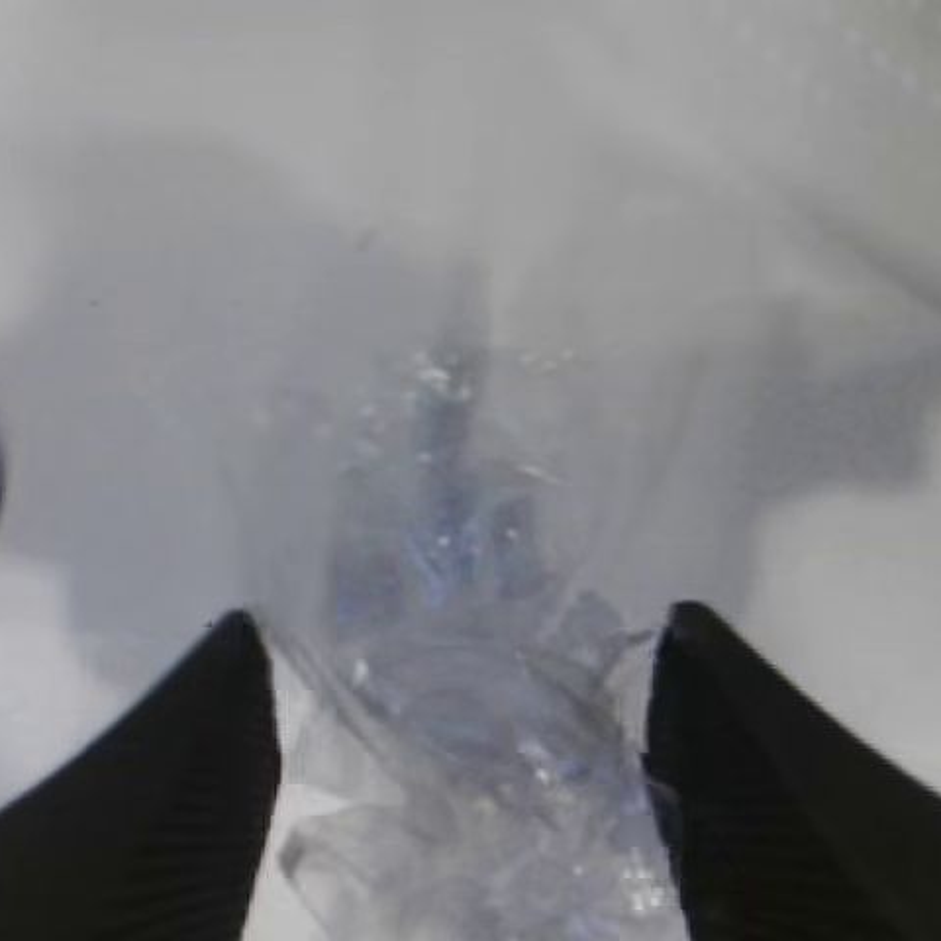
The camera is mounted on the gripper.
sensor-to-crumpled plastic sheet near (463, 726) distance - 13 cm
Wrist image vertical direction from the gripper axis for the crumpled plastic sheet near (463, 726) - down
